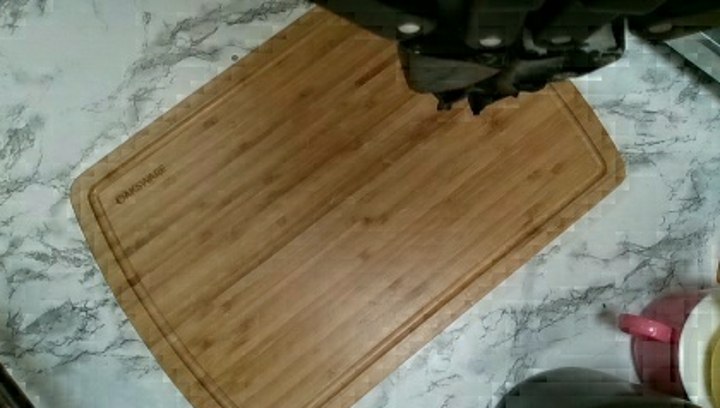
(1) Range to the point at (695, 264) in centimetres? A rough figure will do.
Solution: The camera sees the point at (695, 264) at a depth of 46cm.
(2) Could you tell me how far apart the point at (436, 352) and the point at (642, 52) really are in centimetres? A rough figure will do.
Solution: The point at (436, 352) and the point at (642, 52) sit about 33cm from each other.
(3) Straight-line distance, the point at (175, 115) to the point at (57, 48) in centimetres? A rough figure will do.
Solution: In the real scene, the point at (175, 115) and the point at (57, 48) are separated by 14cm, point to point.
